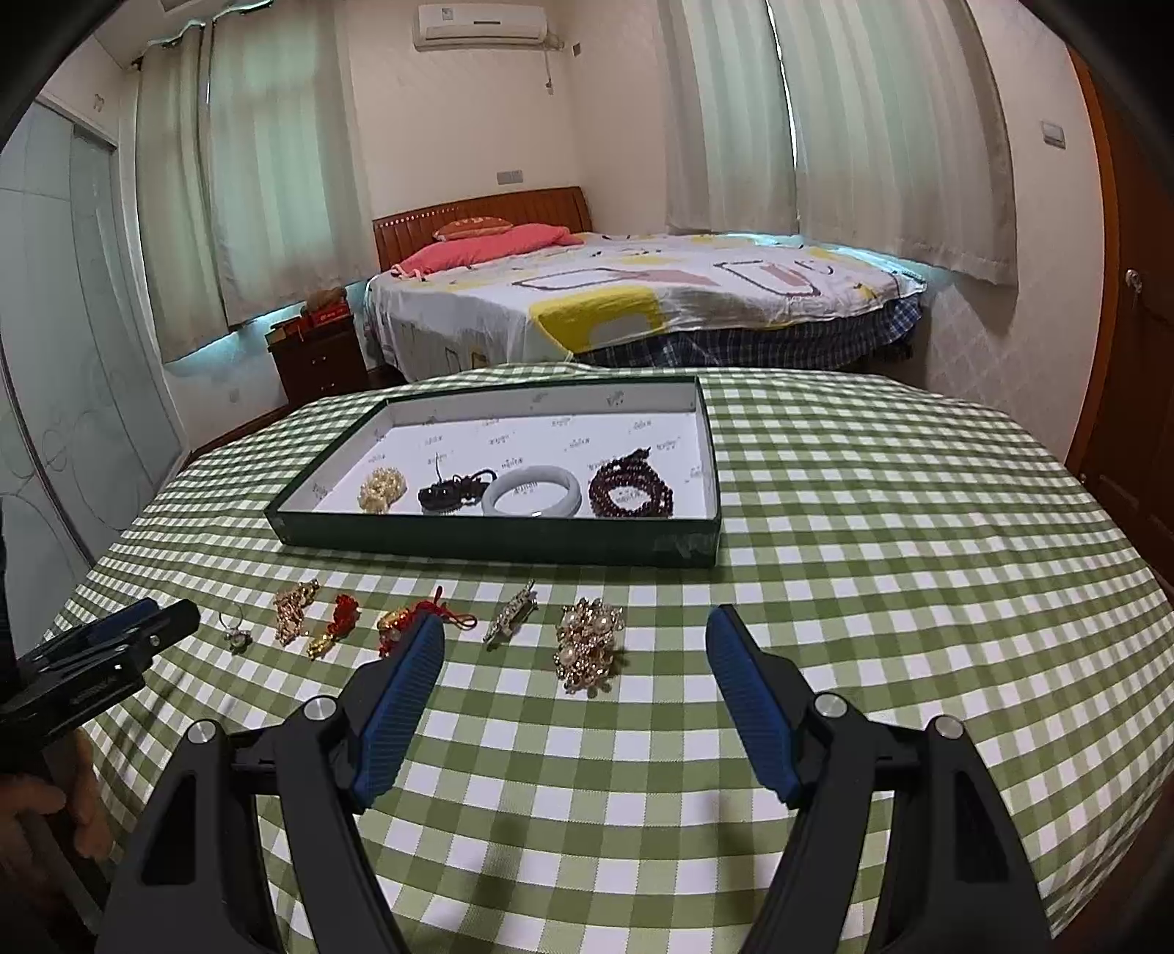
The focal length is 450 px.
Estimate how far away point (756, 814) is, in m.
0.132
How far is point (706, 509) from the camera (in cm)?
28.2
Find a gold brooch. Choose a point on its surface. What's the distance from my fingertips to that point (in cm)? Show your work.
Where the fingertips would meet: pixel (576, 627), depth ≈ 12.9 cm
Gold brooch: pixel (585, 660), depth ≈ 19.7 cm
Forward = object depth - fingertip depth = 19.7 - 12.9 = 6.8 cm
Right of the fingertips ≈ 0.5 cm
Down from the fingertips ≈ 3.5 cm
Distance = sqrt(forward^2 + right^2 + down^2) = sqrt(6.8^2 + 0.5^2 + 3.5^2) = 7.7 cm
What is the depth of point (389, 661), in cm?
9.0
